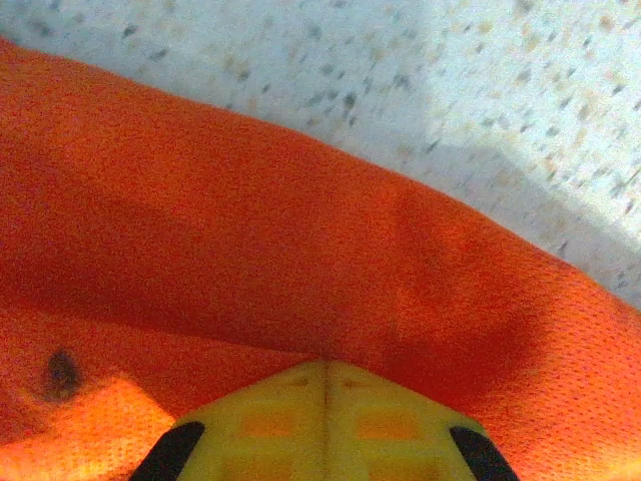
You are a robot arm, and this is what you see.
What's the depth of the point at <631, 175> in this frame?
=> About 9.6 cm
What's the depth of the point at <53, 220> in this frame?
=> About 7.7 cm
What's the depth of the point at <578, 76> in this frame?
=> About 9.0 cm
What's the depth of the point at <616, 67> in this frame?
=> About 9.1 cm
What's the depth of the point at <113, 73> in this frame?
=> About 7.7 cm
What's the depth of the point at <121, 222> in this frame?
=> About 7.9 cm
